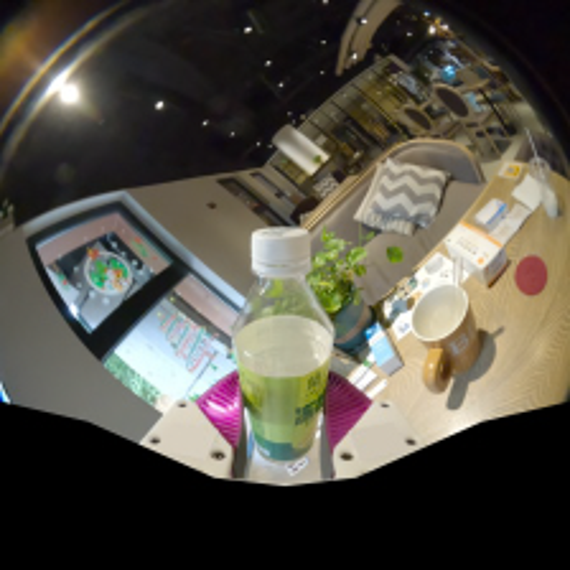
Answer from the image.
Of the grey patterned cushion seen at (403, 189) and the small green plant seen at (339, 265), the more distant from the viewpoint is the grey patterned cushion.
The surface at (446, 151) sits seven hundred sixty-seven millimetres from the camera.
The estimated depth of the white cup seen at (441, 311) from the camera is two hundred forty-nine millimetres.
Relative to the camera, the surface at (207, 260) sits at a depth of one thousand eight hundred sixty-one millimetres.
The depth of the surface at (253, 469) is four hundred ten millimetres.
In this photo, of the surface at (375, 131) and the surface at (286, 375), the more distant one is the surface at (375, 131).
